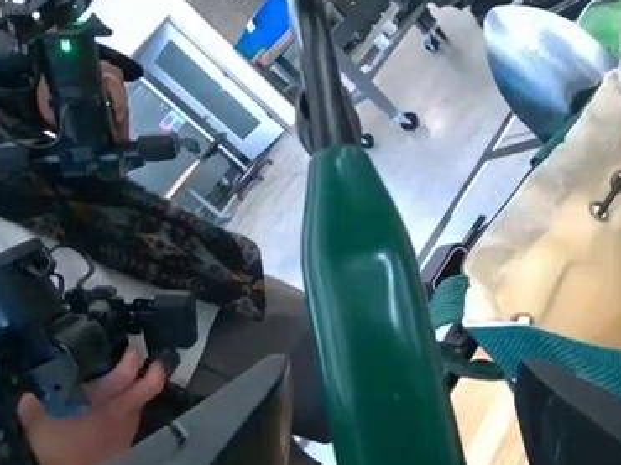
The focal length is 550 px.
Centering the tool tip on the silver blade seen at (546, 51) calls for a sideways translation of 0.070 m right.
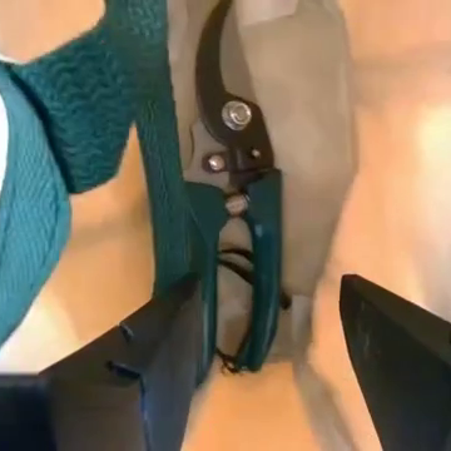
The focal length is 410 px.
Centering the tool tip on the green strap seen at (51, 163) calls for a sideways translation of 0.048 m left.
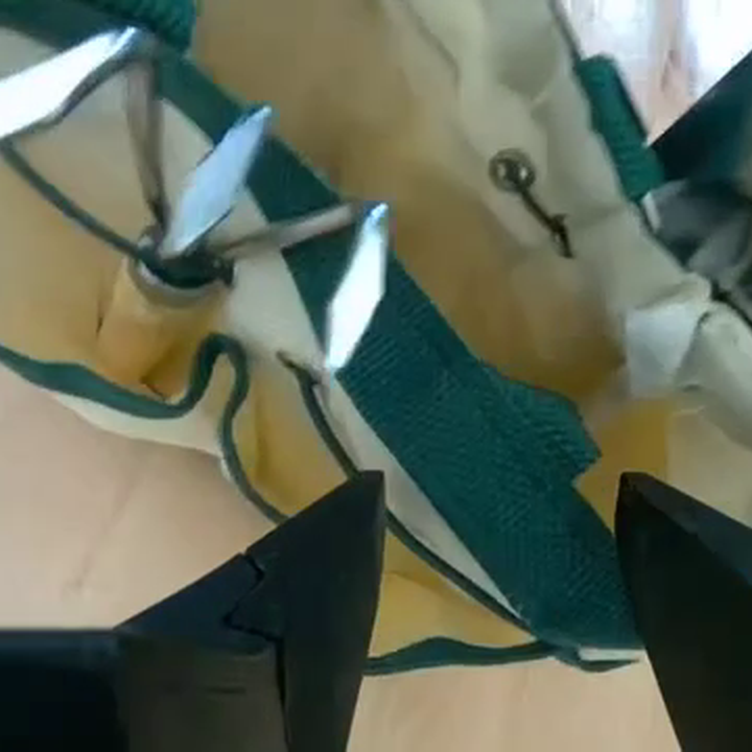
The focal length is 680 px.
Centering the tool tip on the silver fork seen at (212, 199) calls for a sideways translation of 0.045 m left.
